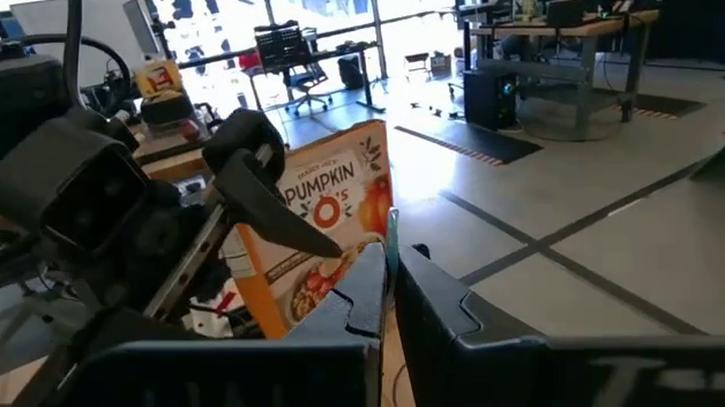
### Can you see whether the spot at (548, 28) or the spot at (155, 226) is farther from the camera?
The spot at (548, 28).

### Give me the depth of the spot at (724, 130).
261 cm.

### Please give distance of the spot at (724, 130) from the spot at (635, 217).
135 cm.

